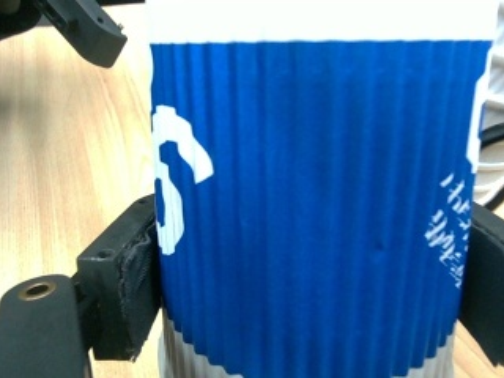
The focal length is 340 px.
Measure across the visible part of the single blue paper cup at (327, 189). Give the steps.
True size ≈ 5.6 cm
Edge pixels: (155, 189), (471, 189)
Size in pixels = 471 − 155 = 316 px
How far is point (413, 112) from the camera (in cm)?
4.8
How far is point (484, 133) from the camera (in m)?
0.123
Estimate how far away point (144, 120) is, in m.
0.296
